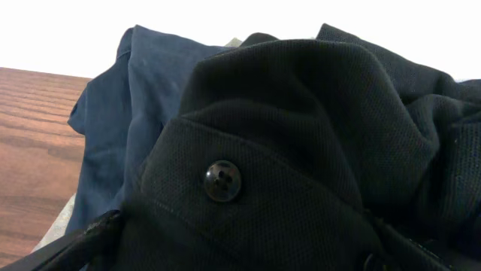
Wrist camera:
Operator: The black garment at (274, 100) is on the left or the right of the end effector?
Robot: Looks like right.
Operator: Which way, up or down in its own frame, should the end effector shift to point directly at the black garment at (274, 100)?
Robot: Go up.
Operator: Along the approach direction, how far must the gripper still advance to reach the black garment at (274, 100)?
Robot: It's 0.9 centimeters.
